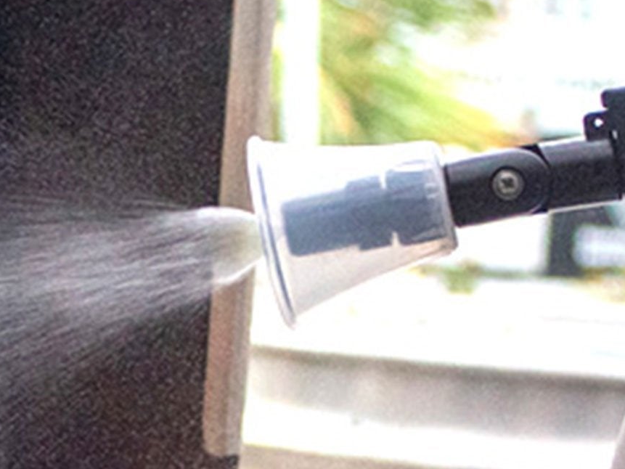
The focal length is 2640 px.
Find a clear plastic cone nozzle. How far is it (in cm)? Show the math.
Pixel: (345, 215)
Edges: (259, 231), (445, 193)
Span in pixels = √((445 - 259)² + (231 - 193)²) = 190 px
Physical span ≈ 4.7 cm
Depth = focal length · physical span / span in pixels = 2640 · 4.7 / 190 = 65.3 cm
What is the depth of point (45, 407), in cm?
85.9
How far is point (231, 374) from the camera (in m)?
0.895
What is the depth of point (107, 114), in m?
0.850
